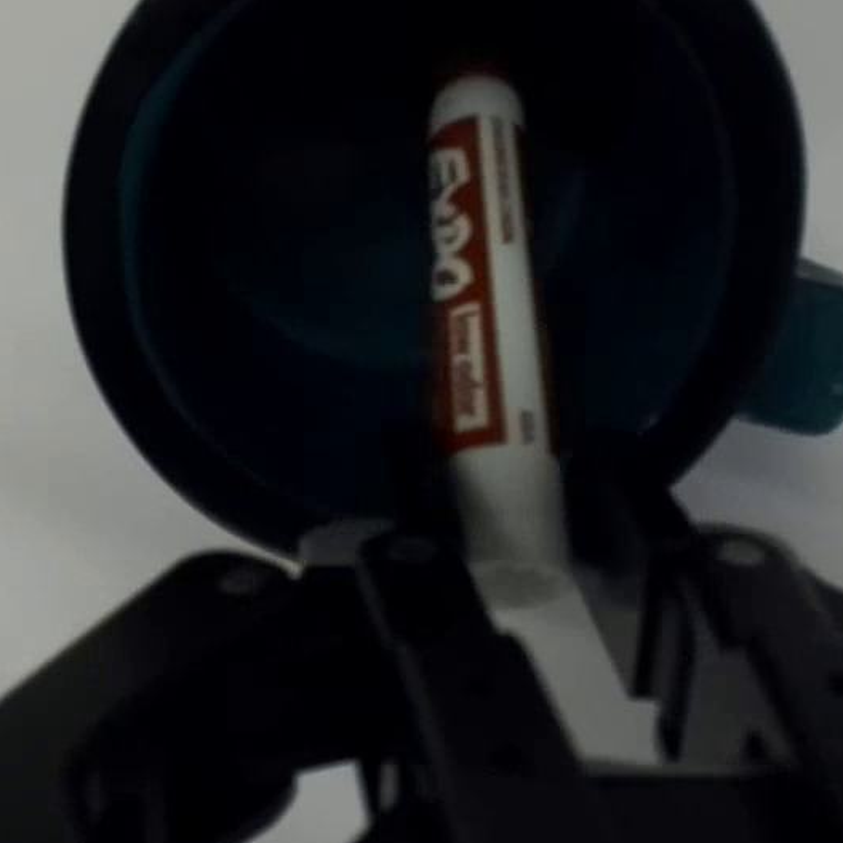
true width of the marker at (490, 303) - 1.5cm
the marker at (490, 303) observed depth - 17.2cm
